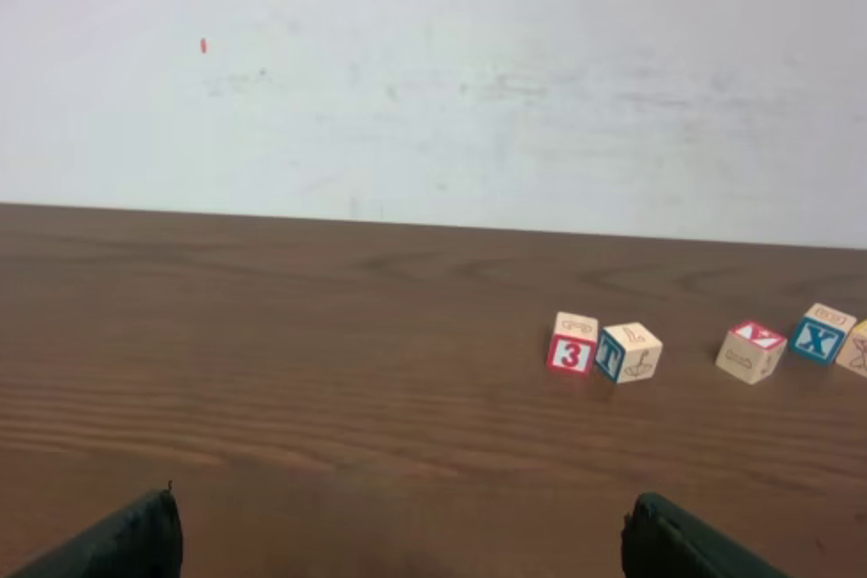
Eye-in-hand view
Along the line the hand is pointing, how far ahead of the fingertips does the numeral block at (752,346) lie (cm)? Answer: 27.7 cm
Which direction and how far sideways to align the fingertips with the numeral block at (752,346) (cm)? Answer: right by 24.1 cm
